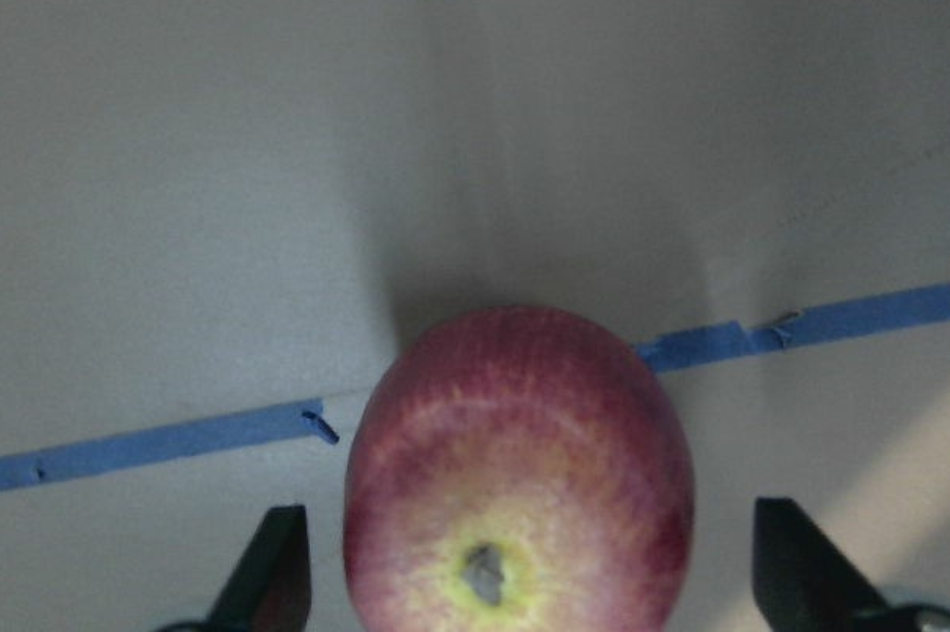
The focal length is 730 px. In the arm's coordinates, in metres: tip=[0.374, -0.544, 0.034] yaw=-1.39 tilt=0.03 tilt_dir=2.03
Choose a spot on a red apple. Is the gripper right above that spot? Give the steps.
Red apple: at (519, 475)
Where the gripper would land: (525, 517)
Offset right in the picture ≈ -0.002 m
Offset up in the picture ≈ 0.024 m
Picture right, in the arm's axes = (cos(yaw), sin(yaw)) = (cos(-1.39), sin(-1.39)) = (0.180, -0.984)
Picture up, in the arm's axes = (-sin(yaw), cos(yaw)) = (0.984, 0.180)
Move = offset right × picture right + offset up × picture up = -0.002 × (0.180, -0.984) + 0.024 × (0.984, 0.180) = (0.023, 0.006) m
New position = tip + move = (0.374, -0.544) + (0.023, 0.006) = (0.397, -0.538) m
Length of the move = √(0.023² + 0.006²) = 0.024 m
Lined up (within 0.02 m)? 0.024 ≥ 0.02, so no
